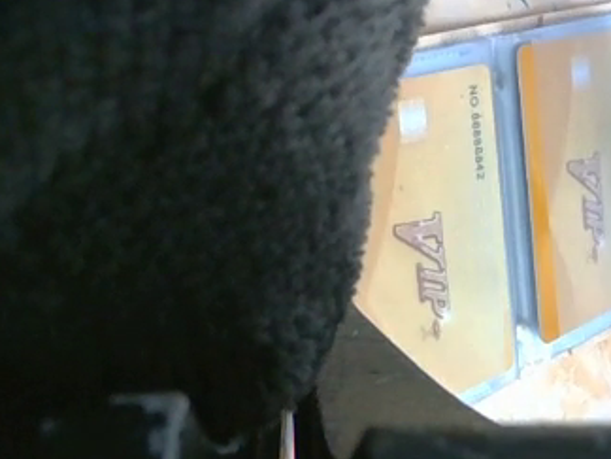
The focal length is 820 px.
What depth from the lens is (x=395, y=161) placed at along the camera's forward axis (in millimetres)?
202

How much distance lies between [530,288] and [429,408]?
16.6 centimetres

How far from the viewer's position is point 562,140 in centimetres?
23.5

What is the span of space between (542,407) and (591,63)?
105mm

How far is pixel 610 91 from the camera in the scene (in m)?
0.245

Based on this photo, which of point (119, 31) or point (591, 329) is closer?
point (119, 31)

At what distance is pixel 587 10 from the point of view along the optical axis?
0.801 ft

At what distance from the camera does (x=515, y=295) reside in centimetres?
23.3

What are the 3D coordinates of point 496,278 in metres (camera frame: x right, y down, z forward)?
(0.053, 0.013, 0.228)

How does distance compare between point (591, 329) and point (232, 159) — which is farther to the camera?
point (591, 329)

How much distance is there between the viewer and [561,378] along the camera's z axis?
0.261m

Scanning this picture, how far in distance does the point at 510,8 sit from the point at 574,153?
1.84 inches

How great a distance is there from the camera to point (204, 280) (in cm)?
5.0

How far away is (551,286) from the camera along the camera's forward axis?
241mm

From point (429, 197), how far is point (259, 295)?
0.160 m

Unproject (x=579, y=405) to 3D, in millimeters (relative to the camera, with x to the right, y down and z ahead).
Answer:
(87, 55, 267)

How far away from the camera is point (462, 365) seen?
22.5 centimetres

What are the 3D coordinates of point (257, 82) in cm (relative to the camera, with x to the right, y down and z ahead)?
(-0.3, -0.8, 4.4)

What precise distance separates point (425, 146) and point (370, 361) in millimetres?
122
